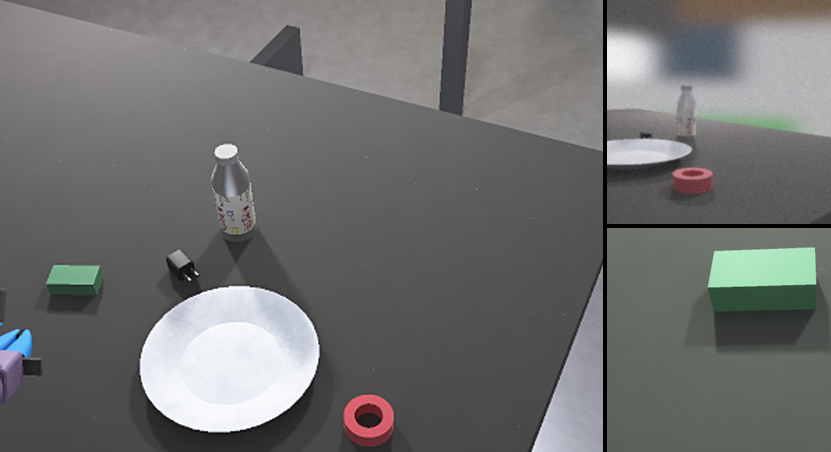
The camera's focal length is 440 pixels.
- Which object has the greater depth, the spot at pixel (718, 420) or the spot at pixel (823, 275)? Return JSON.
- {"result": "spot at pixel (823, 275)"}
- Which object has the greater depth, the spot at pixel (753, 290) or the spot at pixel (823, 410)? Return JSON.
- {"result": "spot at pixel (753, 290)"}
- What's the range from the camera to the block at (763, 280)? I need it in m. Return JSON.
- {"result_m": 0.267}
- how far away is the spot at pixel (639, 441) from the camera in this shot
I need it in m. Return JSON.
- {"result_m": 0.235}
